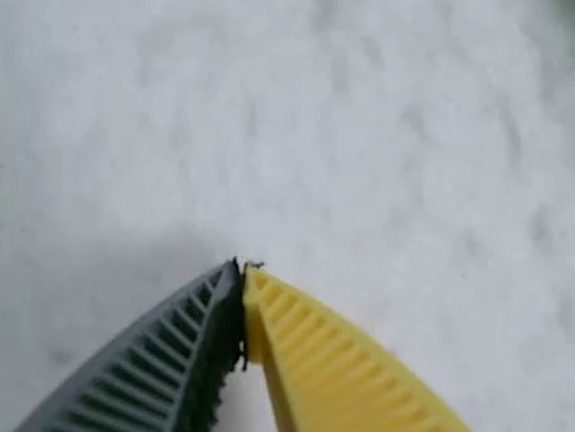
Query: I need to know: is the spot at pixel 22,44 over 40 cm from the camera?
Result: No
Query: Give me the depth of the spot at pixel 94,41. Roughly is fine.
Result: 17 cm
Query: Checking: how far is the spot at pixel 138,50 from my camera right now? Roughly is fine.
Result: 17 cm
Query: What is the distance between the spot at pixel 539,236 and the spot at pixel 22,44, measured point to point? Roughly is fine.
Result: 15 cm
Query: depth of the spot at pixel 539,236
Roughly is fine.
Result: 16 cm
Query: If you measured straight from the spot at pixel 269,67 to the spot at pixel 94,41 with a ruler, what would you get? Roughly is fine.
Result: 5 cm
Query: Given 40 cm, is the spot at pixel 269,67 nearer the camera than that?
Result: Yes
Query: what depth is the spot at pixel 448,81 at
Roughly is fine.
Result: 16 cm
